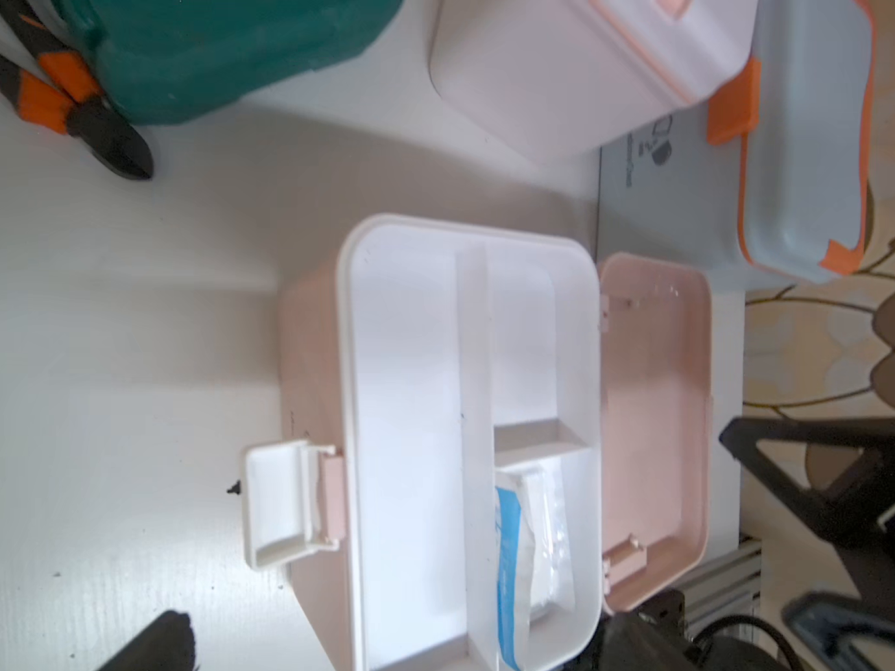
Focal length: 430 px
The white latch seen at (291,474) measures 3.9 cm across.
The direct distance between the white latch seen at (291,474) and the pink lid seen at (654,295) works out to 29.0 cm.
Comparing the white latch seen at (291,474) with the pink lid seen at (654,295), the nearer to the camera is the white latch.
